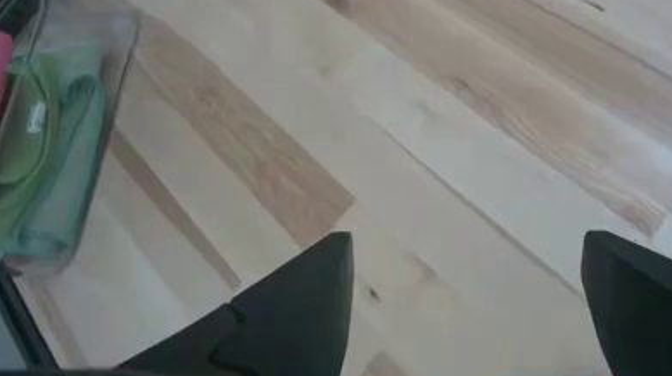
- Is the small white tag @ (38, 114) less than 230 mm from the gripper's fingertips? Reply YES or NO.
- NO.
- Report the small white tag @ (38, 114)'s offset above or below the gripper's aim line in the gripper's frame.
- Down by 59 mm.
